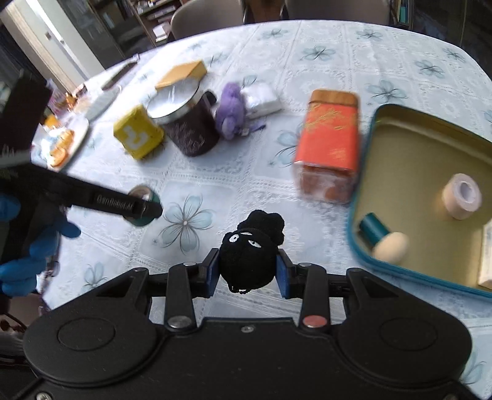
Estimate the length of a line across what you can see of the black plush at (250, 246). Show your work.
Actual span ≈ 5.7 cm
Edge pixels: (239, 293), (260, 209)
Span in pixels = √((260 - 239)² + (293 - 209)²) = 87 px
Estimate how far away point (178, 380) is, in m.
0.037
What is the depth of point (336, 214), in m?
0.241
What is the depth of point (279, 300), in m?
0.217
